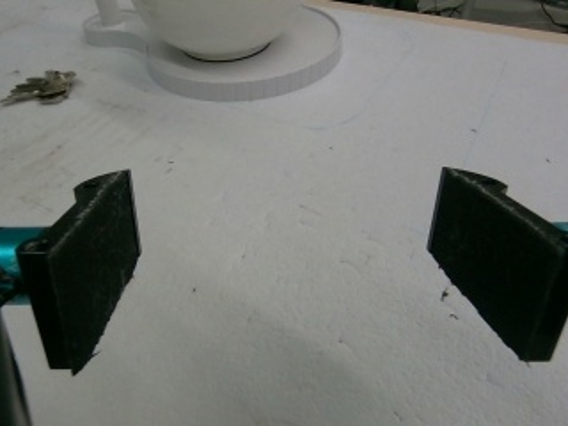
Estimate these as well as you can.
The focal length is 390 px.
Question: Which object lies further away from the lens, the spot at (371,107) or the spot at (384,403)?
Answer: the spot at (371,107)

Question: Which object lies further away from the lens, the spot at (6,279) or the spot at (428,396)?
Answer: the spot at (428,396)

Question: Which object lies further away from the lens, the spot at (274,281) or the spot at (496,119)?
Answer: the spot at (496,119)

Question: the depth at the spot at (325,68) (centimetres)?
Answer: 30.1 cm

